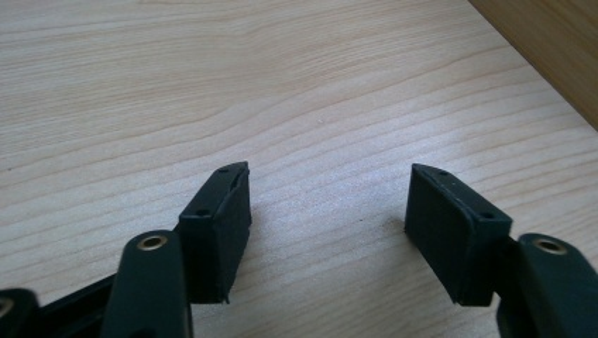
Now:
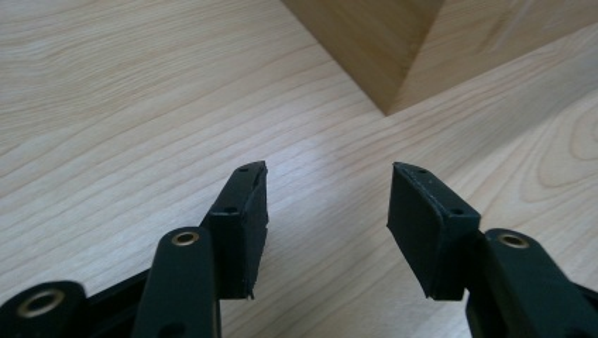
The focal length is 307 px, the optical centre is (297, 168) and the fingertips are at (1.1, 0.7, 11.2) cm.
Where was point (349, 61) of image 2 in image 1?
[557, 66]
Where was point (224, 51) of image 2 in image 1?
[408, 44]
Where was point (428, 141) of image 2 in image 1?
out of view
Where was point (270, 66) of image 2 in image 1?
[457, 64]
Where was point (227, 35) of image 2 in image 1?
[410, 28]
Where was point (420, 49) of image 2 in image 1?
out of view
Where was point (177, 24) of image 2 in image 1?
[360, 13]
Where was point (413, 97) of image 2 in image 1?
out of view
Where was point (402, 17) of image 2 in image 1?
out of view
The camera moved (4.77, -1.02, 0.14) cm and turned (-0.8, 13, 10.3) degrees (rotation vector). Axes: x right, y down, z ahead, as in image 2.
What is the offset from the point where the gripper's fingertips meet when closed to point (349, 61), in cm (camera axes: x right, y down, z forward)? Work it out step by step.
In image 1: (557, 66)
Lens distortion: small
Without the rotation = (557, 66) rotated by (0.8, -13, -10.3) degrees = (438, 42)
Shift in x = 438 - 349 = 89 px
Pixels from centre = 438 - 297 = 141 px
Depth = (focal length * move right - pixels from centre * move ahead) / shift = (307 * 4.77 - 141 * 0.14) / 89 = (1464.39 - 19.74) / 89 = 1444.65 / 89 = 16.2 cm
Right of the camera = (x - centre x) * depth / focal length = (349 - 297) * 16.2 / 307 = 2.7 cm
Down from the camera = (y - centre y) * depth / focal length = (61 - 168) * 16.2 / 307 = -5.6 cm
From the fingertips = (right, down, depth) - fingertips = (2.7, -5.6, 16.2) - (1.1, 0.7, 11.2) = (1.6, -6.3, 5.0) cm
If I closed now, would that point be between the fingertips? no
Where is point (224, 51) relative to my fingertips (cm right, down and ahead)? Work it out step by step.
In image 1: (408, 44)
Lens distortion: small
Without the rotation = (408, 44) rotated by (0.8, -13, -10.3) degrees = (312, 34)
Shift in x = 312 - 224 = 88 px
Pixels from centre = 312 - 297 = 15 px
Depth = (focal length * move right - pixels from centre * move ahead) / shift = (307 * 4.77 - 15 * 0.14) / 88 = (1464.39 - 2.1) / 88 = 1462.29 / 88 = 16.6 cm
Right of the camera = (x - centre x) * depth / focal length = (224 - 297) * 16.6 / 307 = -3.9 cm
Down from the camera = (y - centre y) * depth / focal length = (51 - 168) * 16.6 / 307 = -6.3 cm
From the fingertips = (right, down, depth) - fingertips = (-3.9, -6.3, 16.6) - (1.1, 0.7, 11.2) = (-5.0, -7.0, 5.4) cm
If I closed now, would that point be between the fingertips? no
